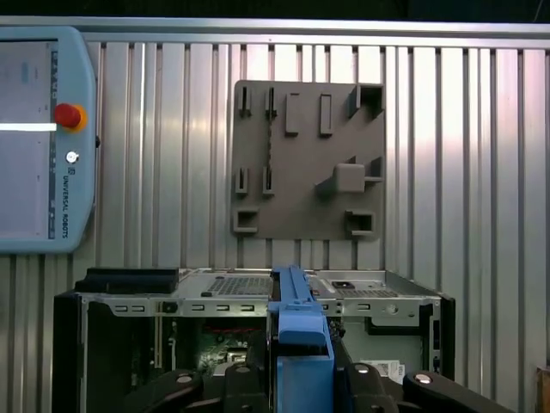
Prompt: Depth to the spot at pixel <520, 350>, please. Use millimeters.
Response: 472

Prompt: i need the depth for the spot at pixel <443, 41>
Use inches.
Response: 18.9

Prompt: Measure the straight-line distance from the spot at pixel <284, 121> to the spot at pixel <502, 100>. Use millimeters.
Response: 314

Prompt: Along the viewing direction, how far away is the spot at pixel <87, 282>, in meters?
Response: 0.318

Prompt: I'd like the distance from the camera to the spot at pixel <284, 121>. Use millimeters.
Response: 465

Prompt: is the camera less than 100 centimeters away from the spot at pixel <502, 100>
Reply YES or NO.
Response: YES

